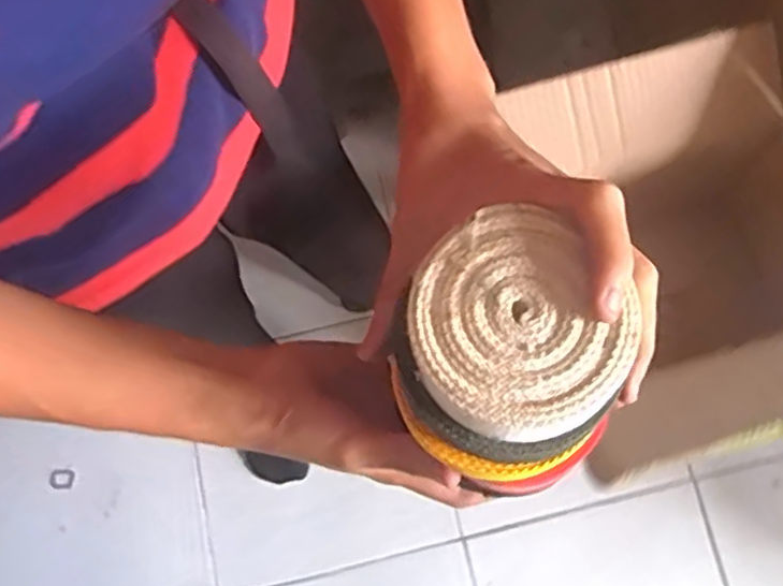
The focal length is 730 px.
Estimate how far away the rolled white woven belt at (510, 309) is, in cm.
25.5
